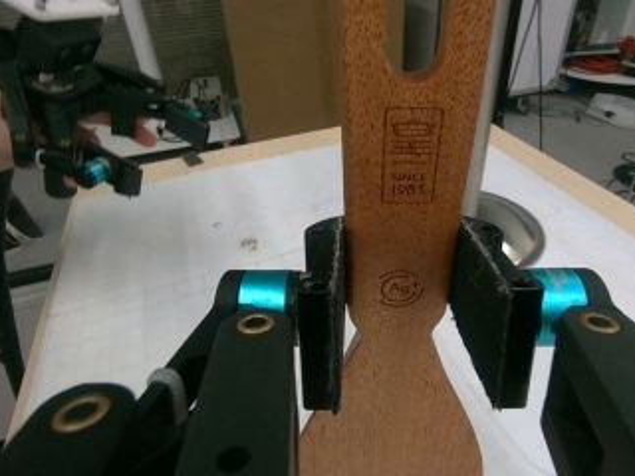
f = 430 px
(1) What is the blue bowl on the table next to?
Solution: The bowl is silver, not blue; it's beside the brown utensil.
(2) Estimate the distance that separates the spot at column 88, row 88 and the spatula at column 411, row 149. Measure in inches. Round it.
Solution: 12
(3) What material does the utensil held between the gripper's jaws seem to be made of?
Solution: It seems to be made of wood or a wood-like material.
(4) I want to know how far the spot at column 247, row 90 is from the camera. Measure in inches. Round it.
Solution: 72
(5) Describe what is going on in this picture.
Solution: A black gripper is holding a flat brown utensil upright over a white-topped table with a light wooden edge. A metal bowl sits behind the utensil, and another black gripper is visible at the upper left. The background looks like a workspace, with a cardboard-brown panel, cables and equipment.
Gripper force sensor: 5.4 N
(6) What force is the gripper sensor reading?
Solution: The gripper force sensor reads 5.4 N.
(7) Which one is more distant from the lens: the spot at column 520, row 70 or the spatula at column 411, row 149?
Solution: spot at column 520, row 70
